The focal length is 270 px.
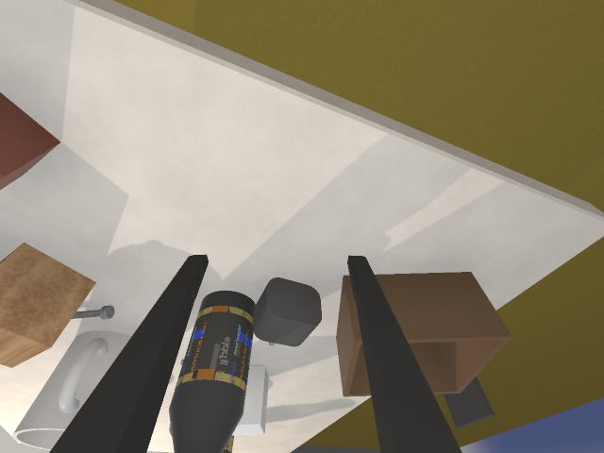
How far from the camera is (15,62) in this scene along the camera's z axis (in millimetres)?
124

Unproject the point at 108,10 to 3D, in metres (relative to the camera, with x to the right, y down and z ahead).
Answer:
(-0.082, -0.091, 0.116)

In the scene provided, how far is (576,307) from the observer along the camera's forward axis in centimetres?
190.4

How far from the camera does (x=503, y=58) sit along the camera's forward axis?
0.93 m

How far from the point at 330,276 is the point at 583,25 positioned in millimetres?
1288

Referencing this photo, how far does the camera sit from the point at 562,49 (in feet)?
3.01

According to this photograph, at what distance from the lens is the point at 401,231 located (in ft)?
0.64

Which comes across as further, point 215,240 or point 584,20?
point 584,20

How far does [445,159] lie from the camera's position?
15.9cm

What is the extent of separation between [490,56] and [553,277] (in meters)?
1.49

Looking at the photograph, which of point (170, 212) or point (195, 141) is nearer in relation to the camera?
point (195, 141)

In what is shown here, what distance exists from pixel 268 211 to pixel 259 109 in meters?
0.07

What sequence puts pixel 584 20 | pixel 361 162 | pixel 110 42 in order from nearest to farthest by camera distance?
pixel 110 42, pixel 361 162, pixel 584 20

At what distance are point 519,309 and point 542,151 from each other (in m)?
1.27

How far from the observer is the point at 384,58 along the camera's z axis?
3.033 ft

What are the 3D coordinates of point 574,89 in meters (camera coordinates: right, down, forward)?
(0.989, -0.499, 0.998)

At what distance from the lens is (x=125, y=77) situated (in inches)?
5.07
